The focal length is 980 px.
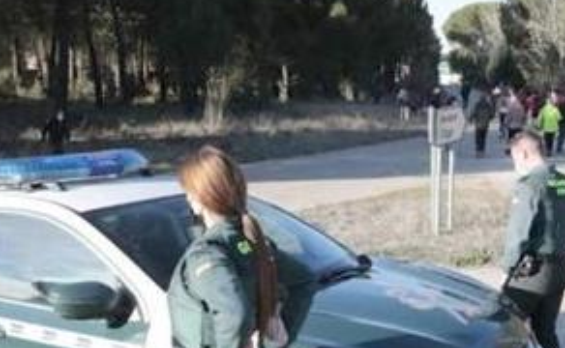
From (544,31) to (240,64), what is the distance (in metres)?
15.3

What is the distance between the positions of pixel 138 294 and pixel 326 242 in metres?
1.37

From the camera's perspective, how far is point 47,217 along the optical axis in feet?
15.1

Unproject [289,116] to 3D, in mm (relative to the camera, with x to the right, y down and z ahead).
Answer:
(307, -2377, 41387)

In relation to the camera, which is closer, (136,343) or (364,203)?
(136,343)

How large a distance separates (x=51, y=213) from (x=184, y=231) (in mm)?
612

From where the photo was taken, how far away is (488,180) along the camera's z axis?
778 inches

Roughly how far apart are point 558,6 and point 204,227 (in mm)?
45992

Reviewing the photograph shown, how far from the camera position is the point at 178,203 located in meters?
4.87

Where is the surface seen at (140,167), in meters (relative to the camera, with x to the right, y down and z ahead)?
(-0.77, -0.03, 5.39)

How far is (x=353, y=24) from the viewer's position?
5926 centimetres

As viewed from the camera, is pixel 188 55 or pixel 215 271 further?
pixel 188 55

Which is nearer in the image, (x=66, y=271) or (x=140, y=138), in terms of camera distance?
(x=66, y=271)

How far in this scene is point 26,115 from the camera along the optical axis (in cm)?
4007

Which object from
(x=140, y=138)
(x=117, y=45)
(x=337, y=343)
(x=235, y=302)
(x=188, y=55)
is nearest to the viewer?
(x=235, y=302)

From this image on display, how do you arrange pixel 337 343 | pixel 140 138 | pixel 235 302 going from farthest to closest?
pixel 140 138 > pixel 337 343 > pixel 235 302

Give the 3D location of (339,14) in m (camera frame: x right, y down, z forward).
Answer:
(3.39, -9.32, 58.00)

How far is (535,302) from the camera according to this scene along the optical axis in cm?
549

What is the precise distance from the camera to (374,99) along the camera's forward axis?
64.6 metres

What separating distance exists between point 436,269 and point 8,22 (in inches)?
1358

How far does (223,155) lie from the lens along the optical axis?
3309mm

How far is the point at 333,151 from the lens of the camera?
2977 cm

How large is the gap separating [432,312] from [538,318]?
1536mm
